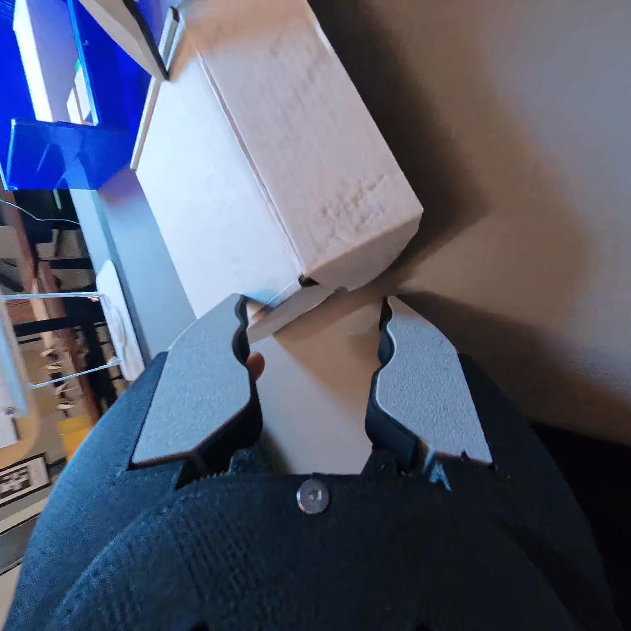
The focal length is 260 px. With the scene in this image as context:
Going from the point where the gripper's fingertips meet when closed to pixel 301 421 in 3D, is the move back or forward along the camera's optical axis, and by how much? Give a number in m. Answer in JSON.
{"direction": "forward", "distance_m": 0.073}

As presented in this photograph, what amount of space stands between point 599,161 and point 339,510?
0.13 meters

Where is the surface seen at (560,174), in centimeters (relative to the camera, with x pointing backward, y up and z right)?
(-9.3, 5.0, 8.6)

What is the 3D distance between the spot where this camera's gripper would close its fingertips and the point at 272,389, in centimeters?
12.4

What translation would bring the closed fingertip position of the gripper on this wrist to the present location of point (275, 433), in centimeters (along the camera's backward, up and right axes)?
(-10.1, -11.8, -3.7)

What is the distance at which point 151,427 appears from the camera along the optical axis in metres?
0.07

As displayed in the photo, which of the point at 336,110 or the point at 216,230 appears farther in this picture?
the point at 216,230

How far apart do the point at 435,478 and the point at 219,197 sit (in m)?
0.15

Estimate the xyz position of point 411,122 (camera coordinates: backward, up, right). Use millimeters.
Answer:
(-120, 88, 44)

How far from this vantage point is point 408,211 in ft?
0.32

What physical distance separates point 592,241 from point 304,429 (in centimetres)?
20.2

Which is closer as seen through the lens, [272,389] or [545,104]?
[545,104]

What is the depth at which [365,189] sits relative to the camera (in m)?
0.10

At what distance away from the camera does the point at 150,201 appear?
188 mm

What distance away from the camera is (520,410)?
116mm

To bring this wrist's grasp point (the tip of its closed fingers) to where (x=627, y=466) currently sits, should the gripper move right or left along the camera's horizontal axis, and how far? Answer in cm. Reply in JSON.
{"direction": "right", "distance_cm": 10.7}

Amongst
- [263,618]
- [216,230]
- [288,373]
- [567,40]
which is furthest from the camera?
[288,373]

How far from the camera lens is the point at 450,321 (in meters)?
0.13

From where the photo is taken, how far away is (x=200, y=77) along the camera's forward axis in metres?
0.13

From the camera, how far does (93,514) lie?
0.05 m

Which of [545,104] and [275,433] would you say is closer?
[545,104]

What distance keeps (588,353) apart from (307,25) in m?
0.17

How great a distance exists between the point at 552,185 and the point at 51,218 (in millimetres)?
2494

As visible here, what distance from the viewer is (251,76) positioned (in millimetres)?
115

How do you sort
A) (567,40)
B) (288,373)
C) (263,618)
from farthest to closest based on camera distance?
(288,373) → (567,40) → (263,618)

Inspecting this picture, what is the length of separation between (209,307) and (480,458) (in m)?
0.15

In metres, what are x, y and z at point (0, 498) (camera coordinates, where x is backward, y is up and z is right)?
(-1.685, -1.162, -2.005)
